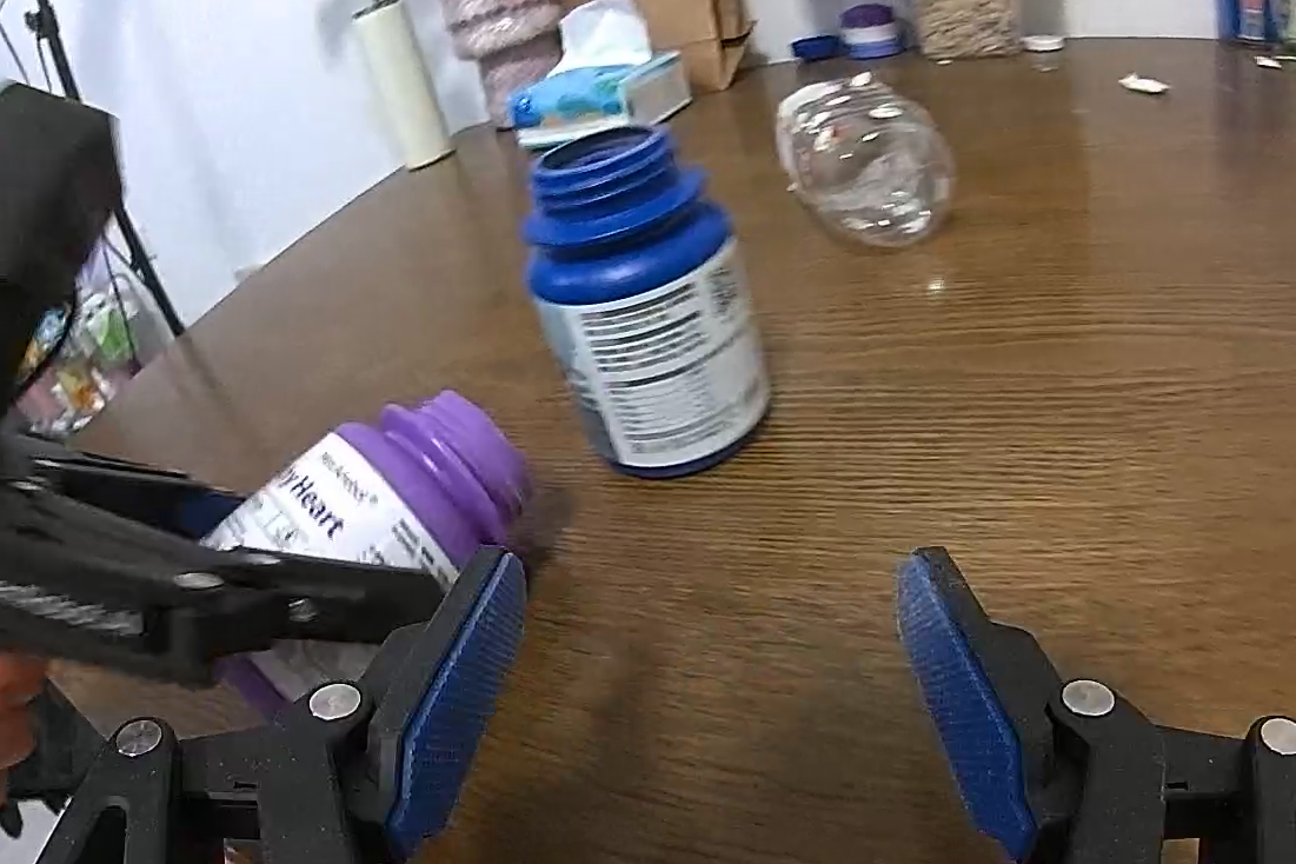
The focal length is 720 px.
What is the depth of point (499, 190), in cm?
55.9
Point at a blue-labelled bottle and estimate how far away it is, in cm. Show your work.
Pixel: (635, 276)
Endpoints: (546, 336), (740, 271)
Apparent size = √((740 − 546)² + (336 − 271)²) = 205 px
Physical size ≈ 5.9 cm
Depth = focal length × physical size / apparent size = 720 × 5.9 / 205 = 20.7 cm
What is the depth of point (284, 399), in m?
0.35
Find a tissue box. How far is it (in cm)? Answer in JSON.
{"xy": [569, 106], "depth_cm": 58.4}
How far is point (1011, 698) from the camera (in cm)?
7.2
